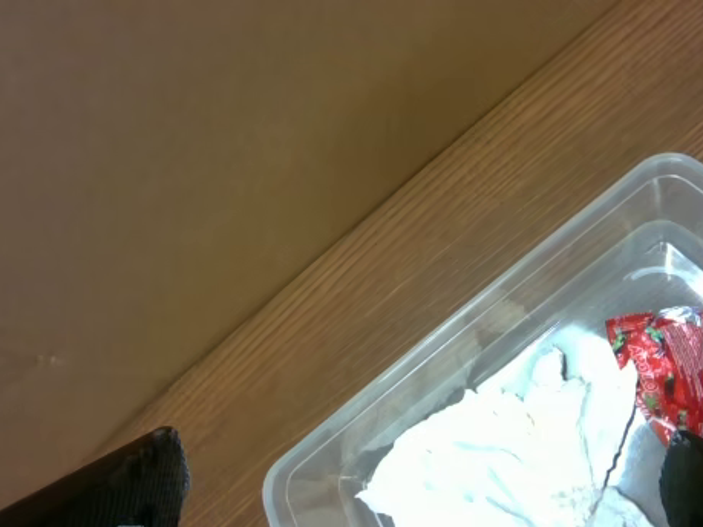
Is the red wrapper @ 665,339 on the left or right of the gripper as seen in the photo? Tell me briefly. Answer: My answer: right.
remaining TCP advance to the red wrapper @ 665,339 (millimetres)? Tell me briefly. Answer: 194 mm ahead.
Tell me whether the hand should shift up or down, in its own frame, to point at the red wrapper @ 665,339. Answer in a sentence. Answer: Shift down.
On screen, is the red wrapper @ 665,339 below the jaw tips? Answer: No.
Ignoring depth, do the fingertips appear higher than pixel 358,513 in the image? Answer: Yes.
